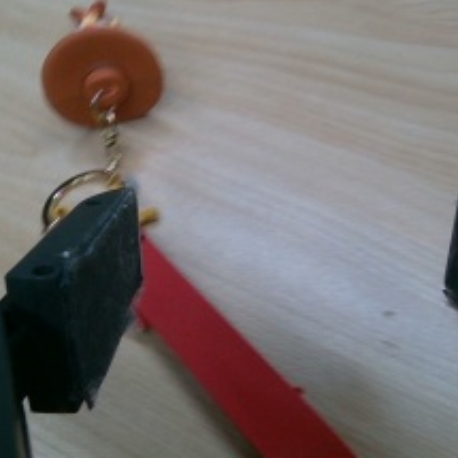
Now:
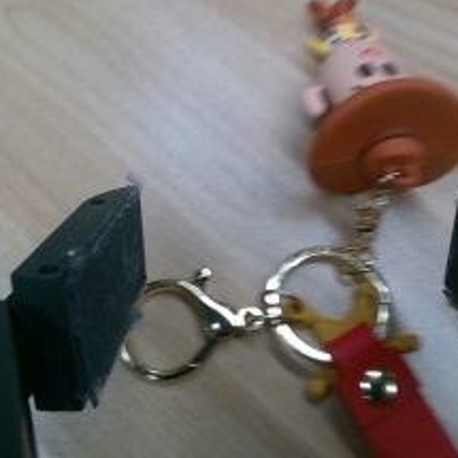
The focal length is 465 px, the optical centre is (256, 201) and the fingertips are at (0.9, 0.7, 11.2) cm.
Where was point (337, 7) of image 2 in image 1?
[91, 9]
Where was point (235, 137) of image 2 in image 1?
[20, 111]
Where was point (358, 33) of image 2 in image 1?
[97, 20]
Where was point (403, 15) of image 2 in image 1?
[151, 7]
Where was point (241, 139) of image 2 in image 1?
[25, 111]
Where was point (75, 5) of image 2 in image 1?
out of view
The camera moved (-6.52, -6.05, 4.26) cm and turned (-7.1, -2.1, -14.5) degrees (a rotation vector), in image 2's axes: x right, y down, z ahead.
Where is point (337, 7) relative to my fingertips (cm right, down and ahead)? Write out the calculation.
Match in image 1: (91, 9)
Lens distortion: small
Corrected for the turn = (91, 9) rotated by (7.1, 2.1, 14.5) degrees = (163, -96)
Shift in x = 163 - 337 = -174 px
Pixels from centre = 163 - 256 = -93 px
Depth = (focal length · move right - pixels from centre · move ahead) / shift = (465 · (-6.52) - (-93) · 4.26) / (-174) = (-3031.8 - (-396.18)) / (-174) = -2635.62 / (-174) = 15.1 cm
Right of the camera = (x - centre x) · depth / focal length = (337 - 256) · 15.1 / 465 = 2.6 cm
Down from the camera = (y - centre y) · depth / focal length = (7 - 201) · 15.1 / 465 = -6.3 cm
Offset = (right, down, depth) - fingertips = (2.6, -6.3, 15.1) - (0.9, 0.7, 11.2) = (1.7, -7.0, 3.9) cm
Between the fingers? no
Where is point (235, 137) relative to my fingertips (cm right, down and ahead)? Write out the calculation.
Match in image 1: (20, 111)
Lens distortion: small
Corrected for the turn = (20, 111) rotated by (7.1, 2.1, 14.5) degrees = (70, -4)
Shift in x = 70 - 235 = -165 px
Pixels from centre = 70 - 256 = -186 px
Depth = (focal length · move right - pixels from centre · move ahead) / shift = (465 · (-6.52) - (-186) · 4.26) / (-165) = (-3031.8 - (-792.36)) / (-165) = -2239.44 / (-165) = 13.6 cm
Right of the camera = (x - centre x) · depth / focal length = (235 - 256) · 13.6 / 465 = -0.6 cm
Down from the camera = (y - centre y) · depth / focal length = (137 - 201) · 13.6 / 465 = -1.9 cm
Offset = (right, down, depth) - fingertips = (-0.6, -1.9, 13.6) - (0.9, 0.7, 11.2) = (-1.5, -2.6, 2.4) cm
Between the fingers? no
